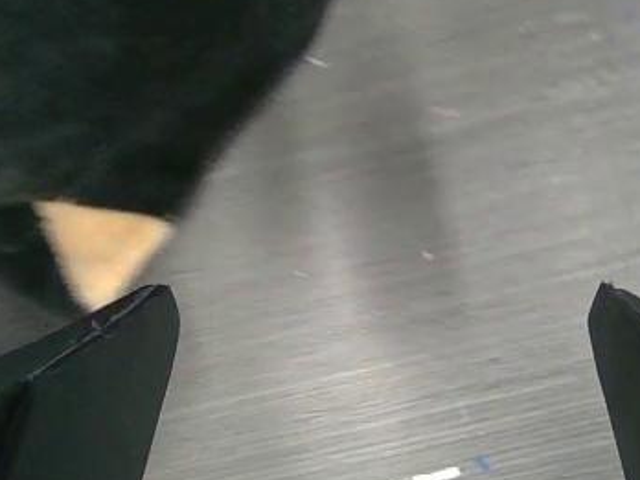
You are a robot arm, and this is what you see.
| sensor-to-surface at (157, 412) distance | 147 millimeters |
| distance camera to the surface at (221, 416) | 289 millimeters |
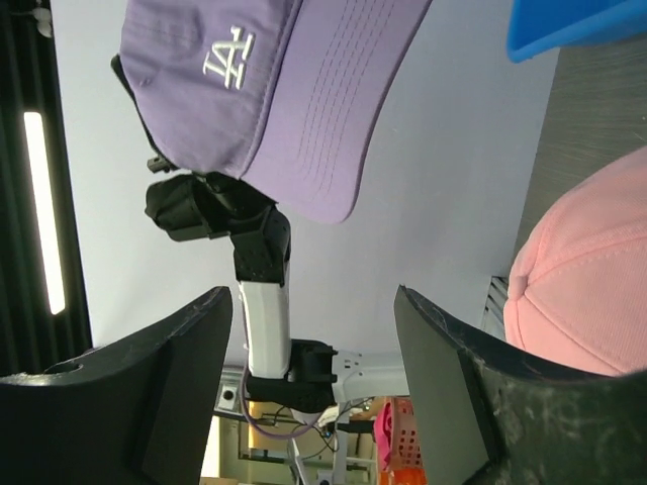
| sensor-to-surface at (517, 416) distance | 59 millimeters |
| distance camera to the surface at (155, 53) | 248 millimeters |
